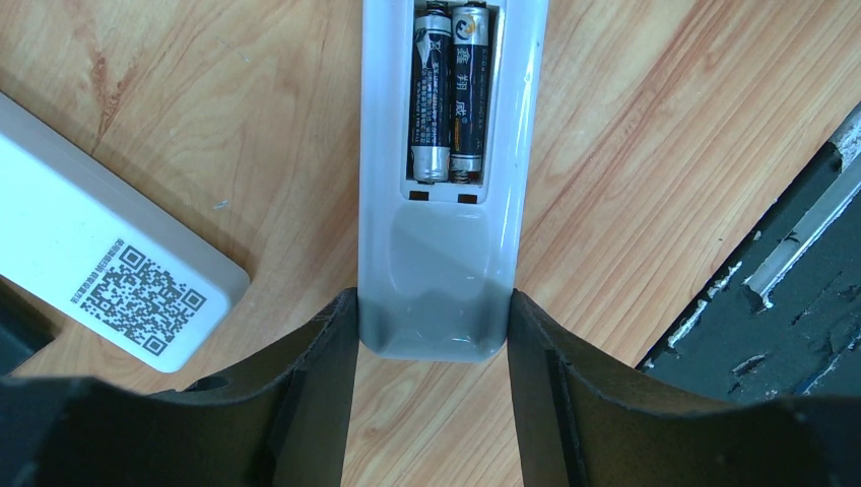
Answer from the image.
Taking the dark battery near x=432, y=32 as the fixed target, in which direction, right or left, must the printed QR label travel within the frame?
right
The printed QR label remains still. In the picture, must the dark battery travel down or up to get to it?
down
